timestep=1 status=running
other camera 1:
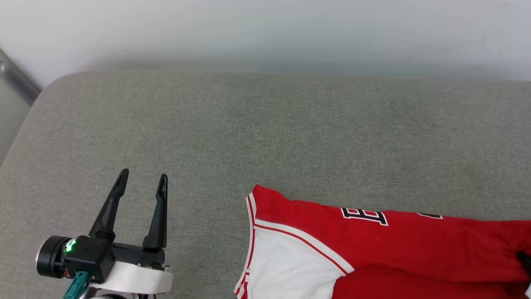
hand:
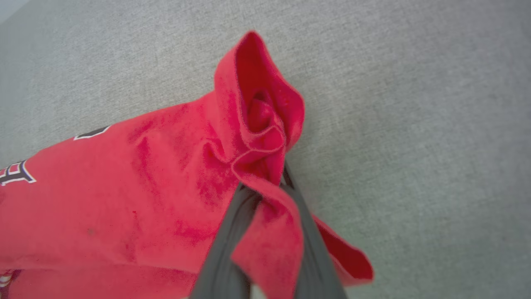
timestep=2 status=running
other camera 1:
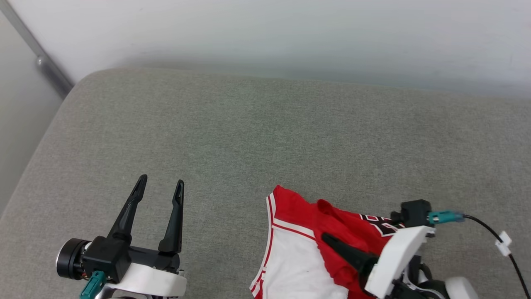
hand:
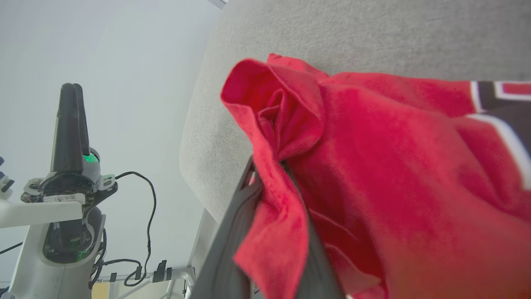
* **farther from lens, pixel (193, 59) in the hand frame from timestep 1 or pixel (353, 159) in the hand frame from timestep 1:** pixel (193, 59) in the hand frame from timestep 1
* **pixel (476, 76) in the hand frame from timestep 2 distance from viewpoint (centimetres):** 9.9
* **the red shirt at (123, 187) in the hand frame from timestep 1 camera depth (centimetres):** 13.2
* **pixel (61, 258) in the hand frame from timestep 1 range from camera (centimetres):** 13.6
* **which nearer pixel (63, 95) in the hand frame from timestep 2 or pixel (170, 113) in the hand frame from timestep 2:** pixel (63, 95) in the hand frame from timestep 2
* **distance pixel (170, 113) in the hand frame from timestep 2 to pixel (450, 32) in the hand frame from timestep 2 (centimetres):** 89.4
